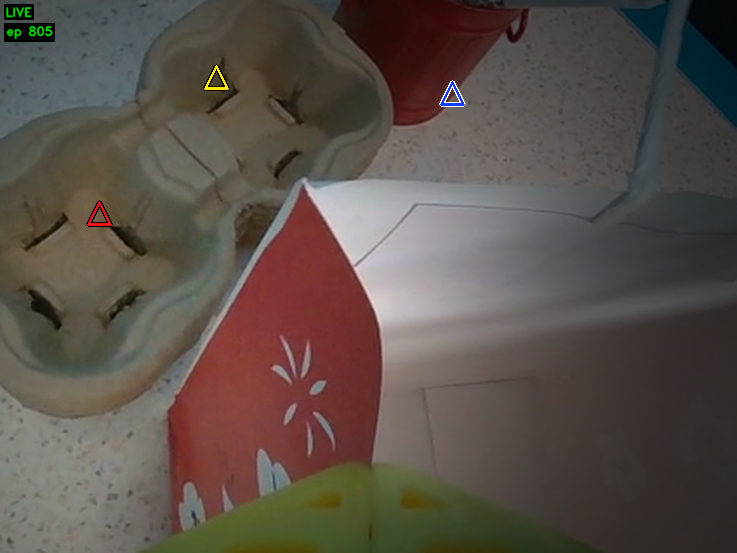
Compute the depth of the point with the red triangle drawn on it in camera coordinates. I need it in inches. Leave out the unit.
11.6
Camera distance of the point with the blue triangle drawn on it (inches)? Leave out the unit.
16.3
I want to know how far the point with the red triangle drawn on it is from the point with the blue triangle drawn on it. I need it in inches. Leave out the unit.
8.8
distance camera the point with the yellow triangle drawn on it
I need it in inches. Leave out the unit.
12.7
